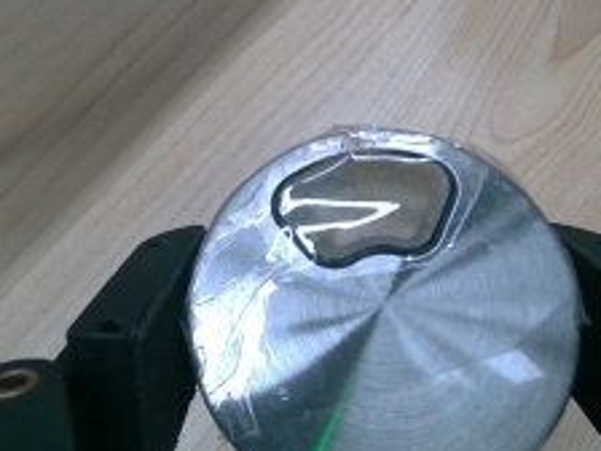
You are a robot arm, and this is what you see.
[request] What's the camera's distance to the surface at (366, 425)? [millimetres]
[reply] 80 millimetres
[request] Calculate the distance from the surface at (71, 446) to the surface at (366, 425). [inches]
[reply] 1.5 inches
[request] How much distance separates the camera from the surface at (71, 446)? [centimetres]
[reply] 6.2 centimetres
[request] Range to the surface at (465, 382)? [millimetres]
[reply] 82 millimetres
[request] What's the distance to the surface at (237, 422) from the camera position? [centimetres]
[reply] 8.3 centimetres
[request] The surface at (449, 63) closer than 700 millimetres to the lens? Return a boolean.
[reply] true
